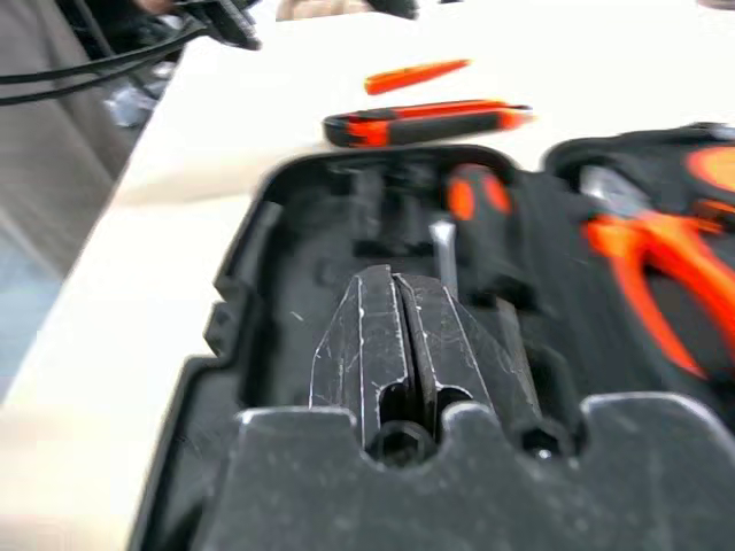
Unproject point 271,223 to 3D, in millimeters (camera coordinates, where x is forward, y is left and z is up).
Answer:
(227, 45, 23)

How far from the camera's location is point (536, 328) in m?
0.169

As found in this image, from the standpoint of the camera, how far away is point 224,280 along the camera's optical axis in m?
0.193

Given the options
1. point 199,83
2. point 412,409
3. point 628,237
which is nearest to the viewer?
point 412,409

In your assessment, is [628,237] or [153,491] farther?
[628,237]

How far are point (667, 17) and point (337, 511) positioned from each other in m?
0.572

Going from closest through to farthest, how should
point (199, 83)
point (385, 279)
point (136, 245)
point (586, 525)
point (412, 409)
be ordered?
point (586, 525) → point (412, 409) → point (385, 279) → point (136, 245) → point (199, 83)

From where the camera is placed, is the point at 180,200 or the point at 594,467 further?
the point at 180,200

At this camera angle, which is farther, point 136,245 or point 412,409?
point 136,245

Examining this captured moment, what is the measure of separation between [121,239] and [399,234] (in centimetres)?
16.4

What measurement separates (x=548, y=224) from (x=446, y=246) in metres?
0.047

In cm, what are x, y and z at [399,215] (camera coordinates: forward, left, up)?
(23.4, -1.9, 2.8)

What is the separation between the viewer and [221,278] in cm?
19.4

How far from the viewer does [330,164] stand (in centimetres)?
25.8

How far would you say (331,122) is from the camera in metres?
0.315

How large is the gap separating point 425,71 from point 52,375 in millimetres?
351

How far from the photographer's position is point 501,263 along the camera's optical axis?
190 millimetres

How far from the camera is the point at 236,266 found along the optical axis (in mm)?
203

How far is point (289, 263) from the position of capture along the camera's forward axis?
0.226 m

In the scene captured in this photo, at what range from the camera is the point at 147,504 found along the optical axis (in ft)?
0.420

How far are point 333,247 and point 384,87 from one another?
20.2cm

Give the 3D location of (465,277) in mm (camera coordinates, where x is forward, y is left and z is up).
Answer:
(192, -44, -3)

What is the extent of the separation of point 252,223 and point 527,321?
0.441ft
